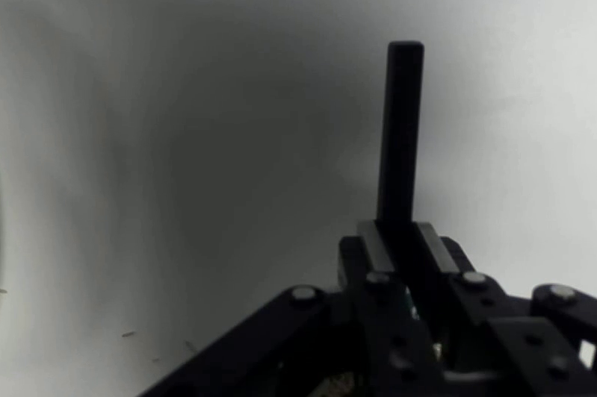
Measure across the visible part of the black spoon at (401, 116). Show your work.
True size ≈ 5.4 cm
Edges: (394, 224), (406, 41)
Size in pixels = √((406 − 394)² + (224 − 41)²) = 183 px
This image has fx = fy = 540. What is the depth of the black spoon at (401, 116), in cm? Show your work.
Distance = focal length × true size / size in pixels = 540 × 5.4 / 183 = 15.9 cm
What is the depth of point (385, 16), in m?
0.25
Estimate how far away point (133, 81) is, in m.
0.27
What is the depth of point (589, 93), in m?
0.25
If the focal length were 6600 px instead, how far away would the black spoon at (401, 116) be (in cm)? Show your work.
Distance = focal length × true size / size in pixels = 6600 × 5.4 / 183 = 194.8 cm
